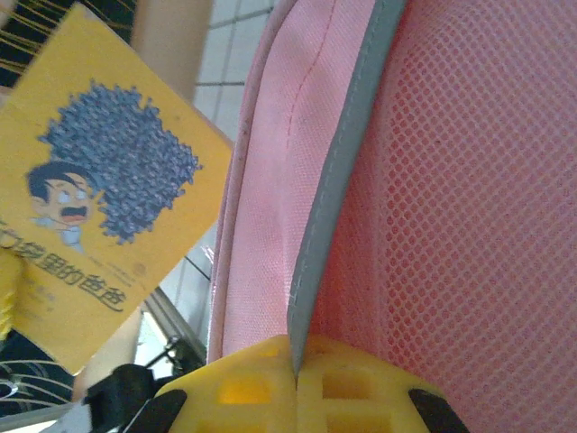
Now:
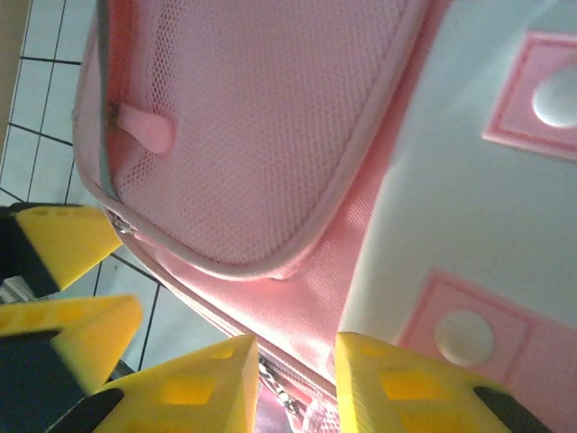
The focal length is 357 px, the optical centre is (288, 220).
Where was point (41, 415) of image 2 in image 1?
out of view
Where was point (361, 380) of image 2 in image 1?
on the gripper
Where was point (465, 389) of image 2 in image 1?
on the gripper
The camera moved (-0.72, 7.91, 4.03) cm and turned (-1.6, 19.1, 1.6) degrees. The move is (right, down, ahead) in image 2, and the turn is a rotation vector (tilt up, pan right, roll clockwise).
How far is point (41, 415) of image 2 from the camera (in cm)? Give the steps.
In image 1: out of view, so can't triangulate
Depth ≈ 13.9 cm
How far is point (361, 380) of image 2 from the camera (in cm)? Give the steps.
In image 1: it moves with the camera, so can't triangulate
Depth ≈ 6.6 cm
